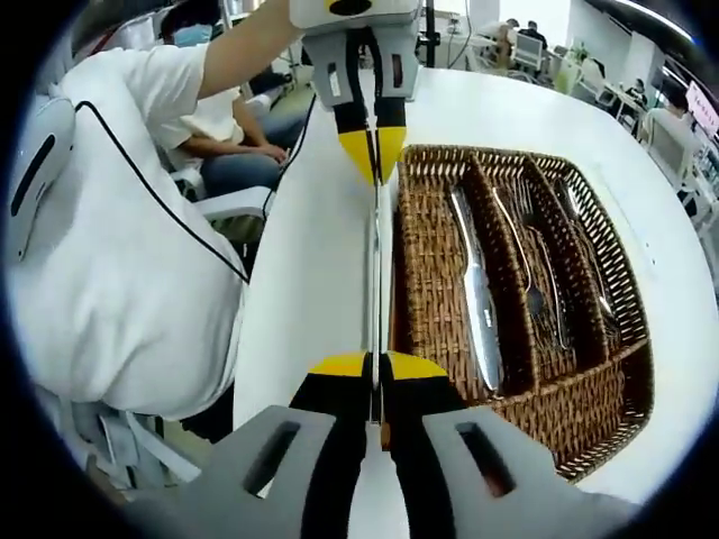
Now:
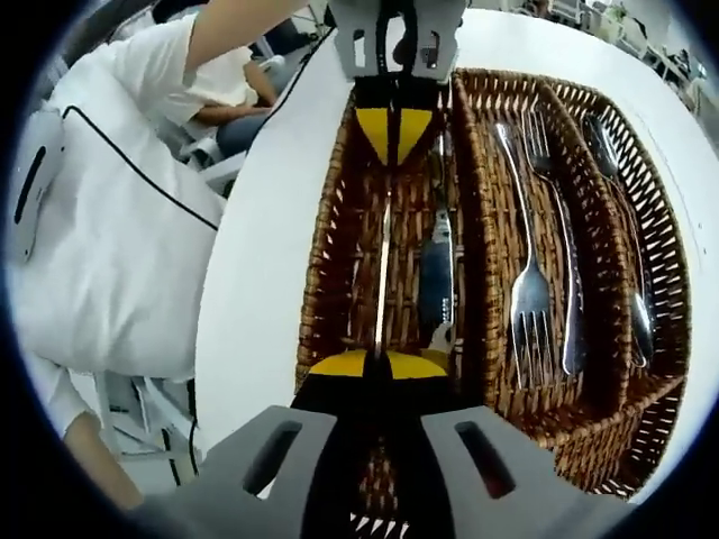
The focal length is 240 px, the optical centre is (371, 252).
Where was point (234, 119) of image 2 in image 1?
[220, 155]
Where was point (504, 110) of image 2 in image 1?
[499, 177]
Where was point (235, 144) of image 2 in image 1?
[221, 181]
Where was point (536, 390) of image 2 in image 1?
[548, 363]
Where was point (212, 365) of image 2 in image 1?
[263, 400]
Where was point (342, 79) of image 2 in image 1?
hidden
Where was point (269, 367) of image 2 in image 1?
hidden
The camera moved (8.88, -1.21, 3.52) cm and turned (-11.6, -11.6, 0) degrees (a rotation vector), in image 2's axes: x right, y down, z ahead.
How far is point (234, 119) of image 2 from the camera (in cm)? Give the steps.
Match in image 1: (220, 155)
Lens distortion: too large to triangulate
Estimated depth ≈ 65.2 cm
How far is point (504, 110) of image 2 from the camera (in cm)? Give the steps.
Match in image 1: (499, 177)
Lens distortion: too large to triangulate
Estimated depth ≈ 16.7 cm
